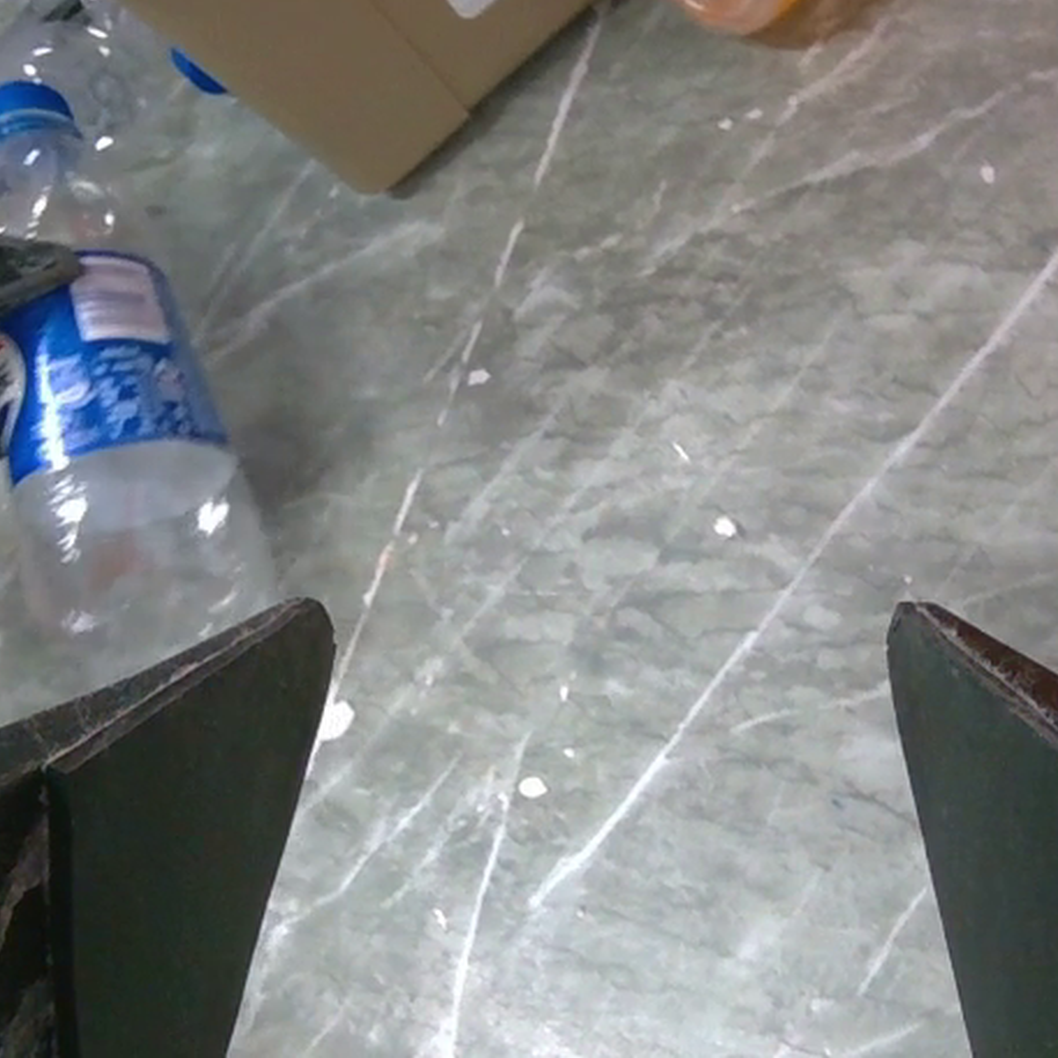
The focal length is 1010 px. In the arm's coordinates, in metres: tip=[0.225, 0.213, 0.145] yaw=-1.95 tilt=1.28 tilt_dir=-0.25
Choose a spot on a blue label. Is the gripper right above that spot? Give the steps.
Blue label: pixel (93, 369)
Going straight down, the gripper lands at: (847, 744)
Gap right in the image ~ -0.199 m
Gap up in the image ~ 0.112 m
Image right, in the arm's axes = (cos(yaw), sin(yaw)) = (cos(-1.95), sin(-1.95)) = (-0.370, -0.929)
Image up, in the arm's axes = (-sin(yaw), cos(yaw)) = (0.929, -0.370)
Move = gap right * image right + gap up * image up = -0.199 * (-0.370, -0.929) + 0.112 * (0.929, -0.370) = (0.178, 0.143) m
New position = tip + move = (0.225, 0.213) + (0.178, 0.143) = (0.403, 0.356) m
Distance to move = sqrt(0.178**2 + 0.143**2) = 0.228 m
Lined up (within 0.02 m)? 0.228 >= 0.02, so no
